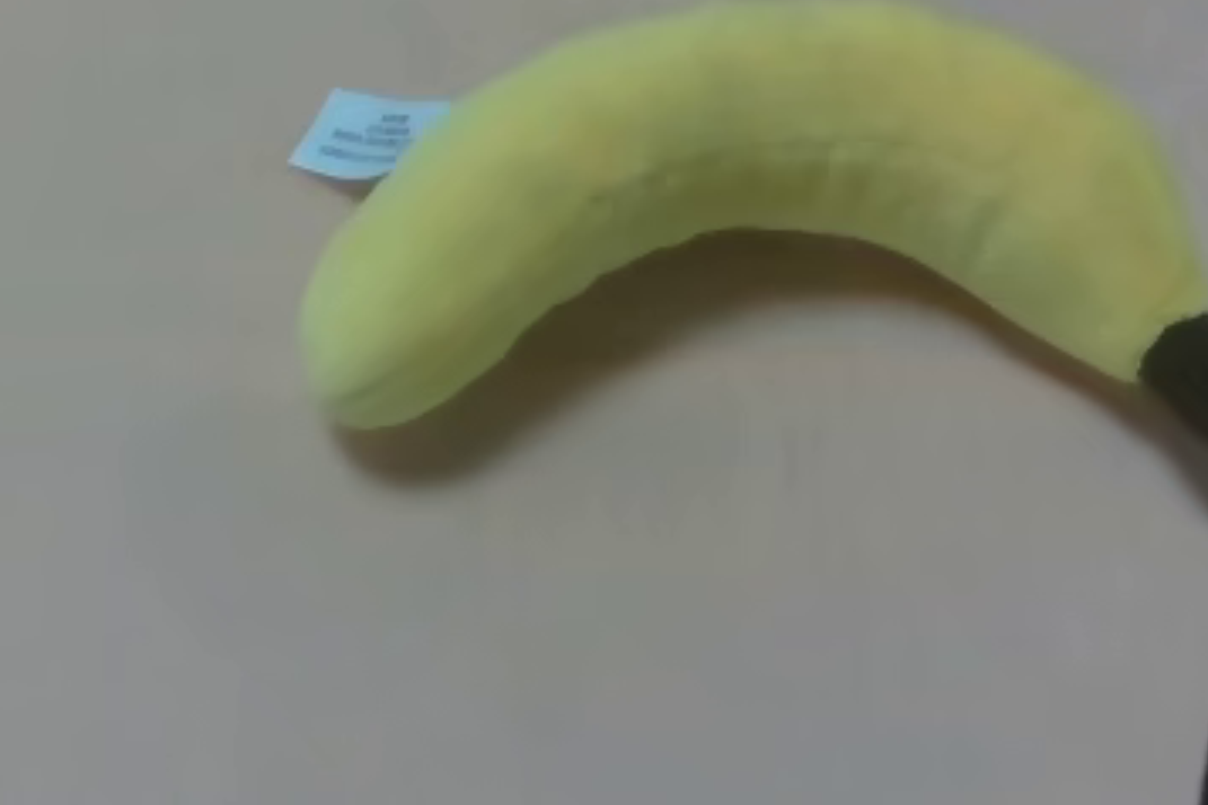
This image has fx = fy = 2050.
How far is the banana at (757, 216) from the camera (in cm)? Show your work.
Actual size ≈ 15.3 cm
Opposite edges: (358, 209), (1184, 225)
Size in pixels = √((1184 - 358)² + (225 - 209)²) = 826 px
Depth = focal length × actual size / size in pixels = 2050 × 15.3 / 826 = 38.0 cm
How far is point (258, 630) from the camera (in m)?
0.369
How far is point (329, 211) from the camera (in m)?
0.419
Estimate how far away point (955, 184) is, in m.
0.382
